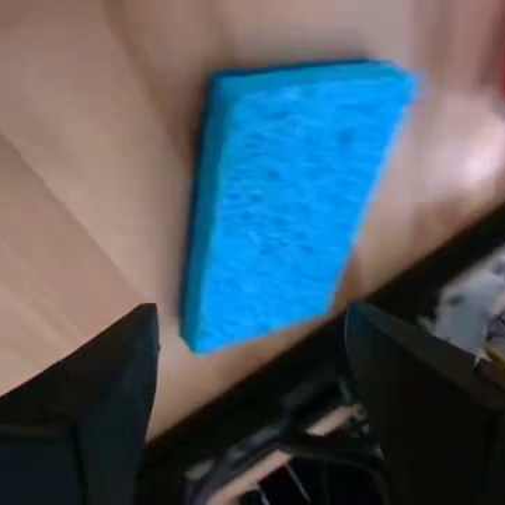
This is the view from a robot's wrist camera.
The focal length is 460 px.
**the move, not forward, that aims the claw at the sponge at (286, 198)? Tell me briefly.**
The offset is 0.4 inches right and 0.8 inches up.

**How far must you still advance to be level with the sponge at (286, 198)? Tell me briefly.**
1.6 inches.

